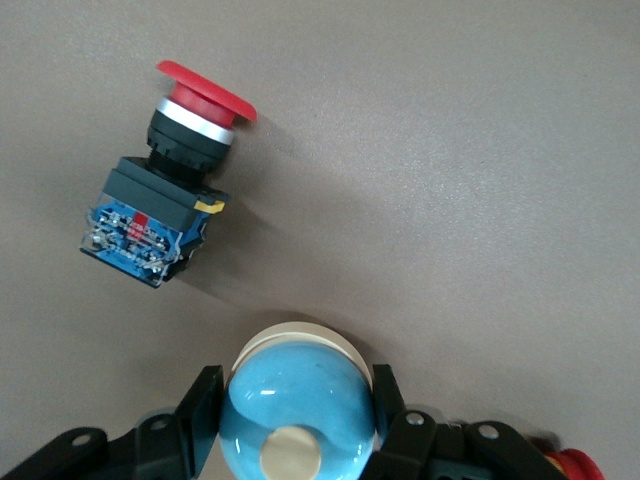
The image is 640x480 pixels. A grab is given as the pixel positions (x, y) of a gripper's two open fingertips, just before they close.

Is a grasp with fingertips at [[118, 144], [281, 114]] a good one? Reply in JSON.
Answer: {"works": true}

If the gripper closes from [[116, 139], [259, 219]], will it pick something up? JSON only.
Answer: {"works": true}

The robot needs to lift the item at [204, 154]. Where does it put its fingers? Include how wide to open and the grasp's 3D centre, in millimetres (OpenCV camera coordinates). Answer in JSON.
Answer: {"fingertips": [[122, 145], [251, 218]], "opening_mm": 60, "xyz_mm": [-55, -24, 158]}

